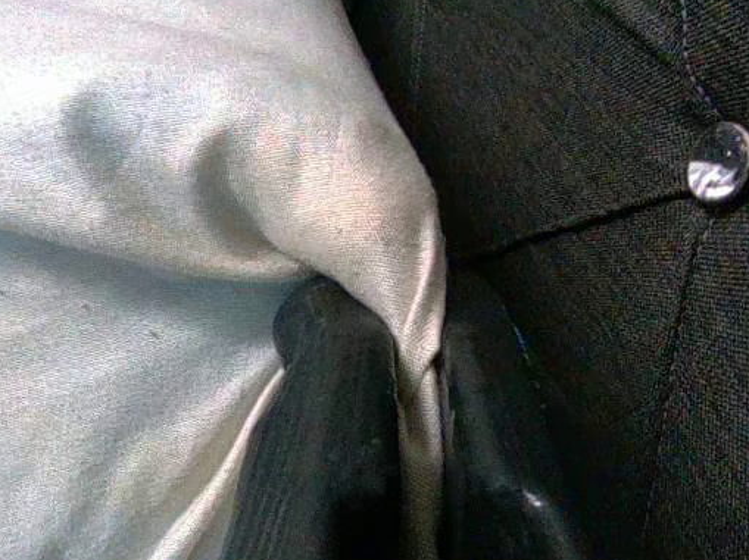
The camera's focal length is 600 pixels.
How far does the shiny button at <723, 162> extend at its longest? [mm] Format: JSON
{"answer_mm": 15}

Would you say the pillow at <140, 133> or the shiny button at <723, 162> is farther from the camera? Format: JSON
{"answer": "shiny button"}

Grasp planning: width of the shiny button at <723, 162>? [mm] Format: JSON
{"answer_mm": 10}

